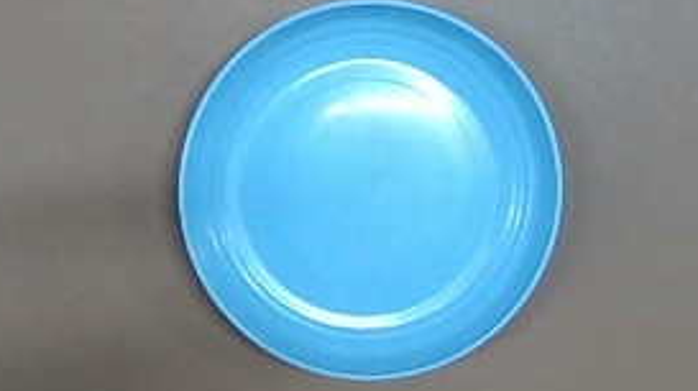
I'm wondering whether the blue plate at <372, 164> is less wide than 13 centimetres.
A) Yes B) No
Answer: B
